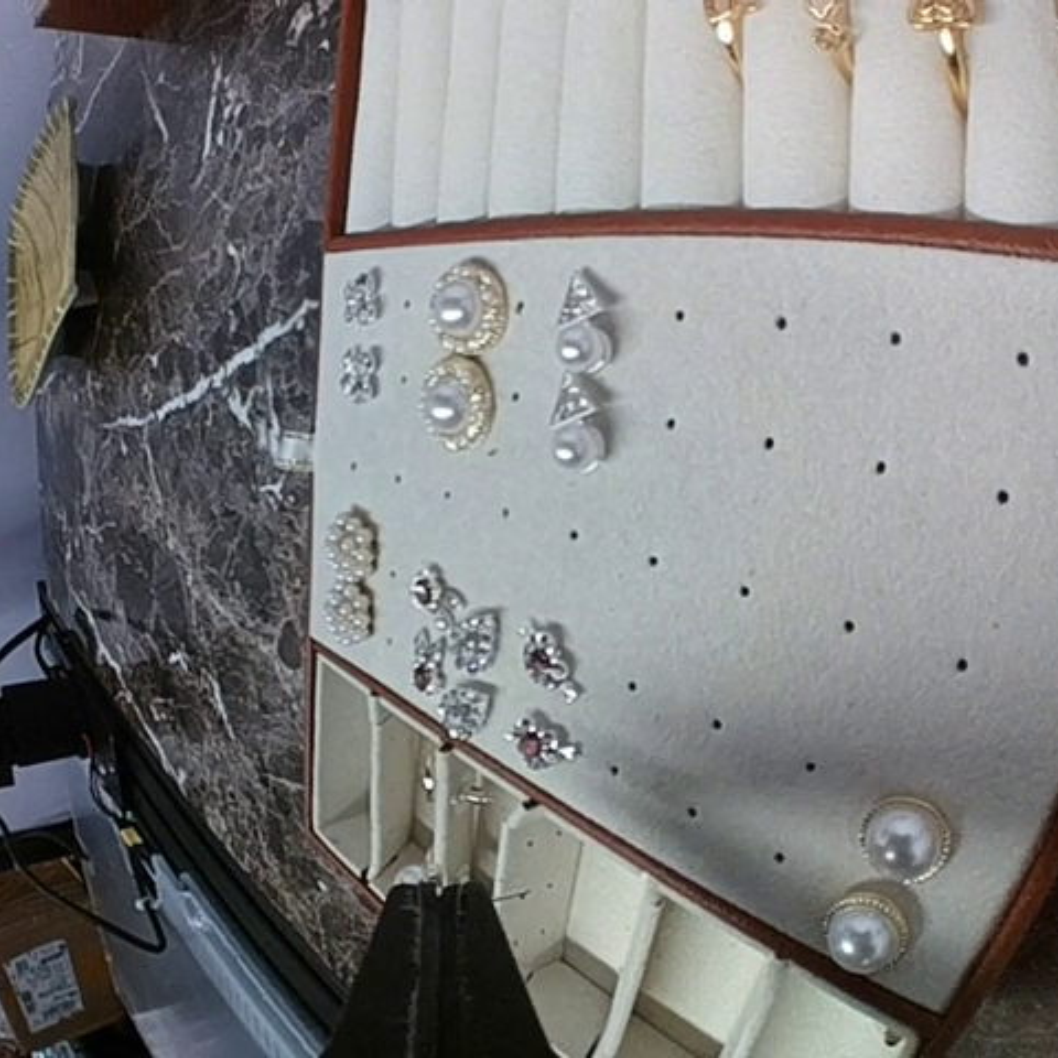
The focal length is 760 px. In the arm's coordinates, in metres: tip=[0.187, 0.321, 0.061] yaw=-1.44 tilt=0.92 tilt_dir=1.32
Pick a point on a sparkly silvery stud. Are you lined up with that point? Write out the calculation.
Sparkly silvery stud: at (360, 362)
Spot straight below the gripper: (588, 835)
Gap right in the picture ≈ -0.058 m
Gap up in the picture ≈ 0.076 m
Picture right, in the arm's axes = (cos(yaw), sin(yaw)) = (cos(-1.44), sin(-1.44)) = (0.130, -0.991)
Picture up, in the arm's axes = (-sin(yaw), cos(yaw)) = (0.991, 0.130)
Move = gap right × picture right + gap up × picture up = -0.058 × (0.130, -0.991) + 0.076 × (0.991, 0.130) = (0.068, 0.067) m
New position = tip + move = (0.187, 0.321) + (0.068, 0.067) = (0.255, 0.388) m
Length of the move = √(0.068² + 0.067²) = 0.095 m
Lined up (within 0.02 m)? 0.095 ≥ 0.02, so no
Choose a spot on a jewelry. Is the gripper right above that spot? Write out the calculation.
Jewelry: at (541, 743)
Spot straight below the gripper: (588, 835)
Gap right in the picture ≈ -0.009 m
Gap up in the picture ≈ 0.014 m
Picture right, in the arm's axes = (cos(yaw), sin(yaw)) = (cos(-1.44), sin(-1.44)) = (0.130, -0.991)
Picture up, in the arm's axes = (-sin(yaw), cos(yaw)) = (0.991, 0.130)
Move = gap right × picture right + gap up × picture up = -0.009 × (0.130, -0.991) + 0.014 × (0.991, 0.130) = (0.013, 0.011) m
New position = tip + move = (0.187, 0.321) + (0.013, 0.011) = (0.200, 0.332) m
Length of the move = √(0.013² + 0.011²) = 0.017 m
Lined up (within 0.02 m)? 0.017 < 0.02, so yes
